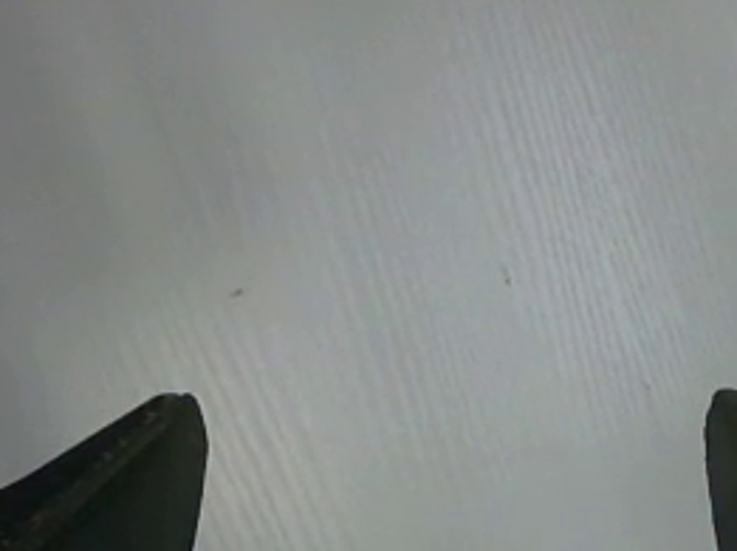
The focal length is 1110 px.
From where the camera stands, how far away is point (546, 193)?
0.354 meters

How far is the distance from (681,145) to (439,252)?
9.2 cm

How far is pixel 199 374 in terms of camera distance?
33.2cm

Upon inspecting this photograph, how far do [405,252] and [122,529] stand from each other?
0.233 meters

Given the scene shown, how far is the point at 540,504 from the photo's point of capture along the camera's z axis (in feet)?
1.217

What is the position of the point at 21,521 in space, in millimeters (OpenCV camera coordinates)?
(-31, 22, 100)

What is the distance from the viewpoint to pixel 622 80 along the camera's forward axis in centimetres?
35.5

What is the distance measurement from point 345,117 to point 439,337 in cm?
7.6

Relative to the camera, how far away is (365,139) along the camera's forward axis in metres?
0.335

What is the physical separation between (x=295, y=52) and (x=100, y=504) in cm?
23.3

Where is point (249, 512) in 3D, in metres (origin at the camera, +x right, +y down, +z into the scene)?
(-0.036, 0.073, 0.343)

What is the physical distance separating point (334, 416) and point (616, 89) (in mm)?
139

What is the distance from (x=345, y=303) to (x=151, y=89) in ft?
0.281

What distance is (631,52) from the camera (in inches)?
13.97

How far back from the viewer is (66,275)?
317 millimetres

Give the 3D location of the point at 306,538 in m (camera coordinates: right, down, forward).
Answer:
(-0.019, 0.083, 0.349)

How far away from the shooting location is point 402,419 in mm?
352

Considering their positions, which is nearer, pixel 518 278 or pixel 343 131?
pixel 343 131

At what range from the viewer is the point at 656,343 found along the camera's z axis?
1.227 ft
